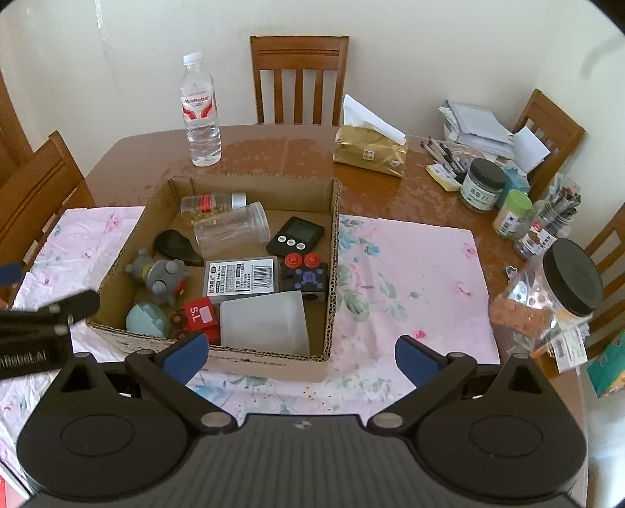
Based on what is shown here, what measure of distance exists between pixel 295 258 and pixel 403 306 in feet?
0.477

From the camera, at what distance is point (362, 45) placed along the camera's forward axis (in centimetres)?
89.7

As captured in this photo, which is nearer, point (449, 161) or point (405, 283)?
point (405, 283)

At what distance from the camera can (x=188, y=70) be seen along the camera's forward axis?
367 millimetres

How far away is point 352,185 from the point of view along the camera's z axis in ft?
1.569

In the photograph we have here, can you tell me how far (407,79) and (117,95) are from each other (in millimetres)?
1374

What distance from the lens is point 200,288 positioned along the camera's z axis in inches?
13.26

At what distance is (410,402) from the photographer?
0.207 ft

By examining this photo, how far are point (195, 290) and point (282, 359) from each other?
0.165 meters

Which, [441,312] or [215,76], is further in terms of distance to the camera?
[215,76]

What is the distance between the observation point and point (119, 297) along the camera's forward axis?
0.292 m

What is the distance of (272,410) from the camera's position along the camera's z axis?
0.269 metres

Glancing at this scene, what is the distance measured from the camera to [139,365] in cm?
7.5

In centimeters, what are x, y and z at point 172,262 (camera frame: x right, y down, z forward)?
(-15.0, -0.7, 30.8)

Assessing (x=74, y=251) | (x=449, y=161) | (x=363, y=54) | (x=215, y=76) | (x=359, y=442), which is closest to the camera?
(x=359, y=442)

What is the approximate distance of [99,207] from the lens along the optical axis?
0.453m

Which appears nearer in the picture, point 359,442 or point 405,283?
point 359,442

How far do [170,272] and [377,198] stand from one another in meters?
0.335

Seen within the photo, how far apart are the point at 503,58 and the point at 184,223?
141.4 cm

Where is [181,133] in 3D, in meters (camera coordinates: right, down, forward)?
(-0.294, -0.325, 0.602)

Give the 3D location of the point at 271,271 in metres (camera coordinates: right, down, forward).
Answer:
(-0.037, 0.003, 0.330)

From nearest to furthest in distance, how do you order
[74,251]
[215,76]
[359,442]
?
[359,442]
[74,251]
[215,76]

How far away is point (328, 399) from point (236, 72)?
126.1 centimetres
